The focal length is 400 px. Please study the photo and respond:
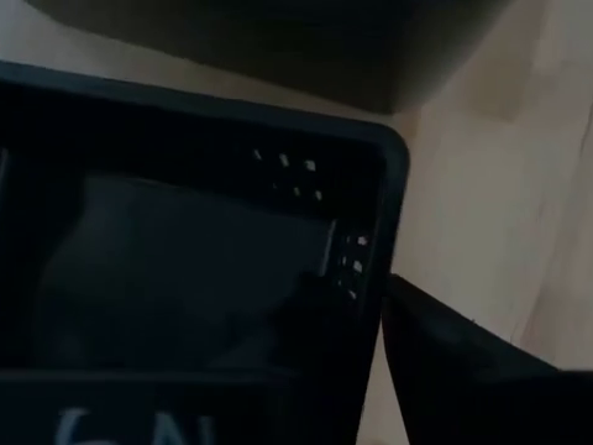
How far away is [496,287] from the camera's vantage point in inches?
10.43

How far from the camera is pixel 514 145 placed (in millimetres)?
271

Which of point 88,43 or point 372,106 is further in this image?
point 88,43

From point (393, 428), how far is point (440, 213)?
152 millimetres

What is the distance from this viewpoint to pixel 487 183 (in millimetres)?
272

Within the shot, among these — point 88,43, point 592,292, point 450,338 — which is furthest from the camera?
point 88,43

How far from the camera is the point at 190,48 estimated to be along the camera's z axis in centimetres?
28.9

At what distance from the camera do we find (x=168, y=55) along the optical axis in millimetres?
313

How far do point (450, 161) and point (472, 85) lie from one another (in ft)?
0.189

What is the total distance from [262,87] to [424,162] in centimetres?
13.2

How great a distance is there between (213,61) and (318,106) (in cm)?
8.4

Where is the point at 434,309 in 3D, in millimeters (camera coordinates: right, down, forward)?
(29, 18, 81)

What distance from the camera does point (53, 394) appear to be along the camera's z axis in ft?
0.116

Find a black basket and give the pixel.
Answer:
[174, 284]

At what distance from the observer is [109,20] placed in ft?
0.954

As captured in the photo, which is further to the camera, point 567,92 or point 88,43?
point 88,43

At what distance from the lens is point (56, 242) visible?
0.934 ft

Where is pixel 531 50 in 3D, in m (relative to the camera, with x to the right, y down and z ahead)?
(0.169, -0.124, 0.275)
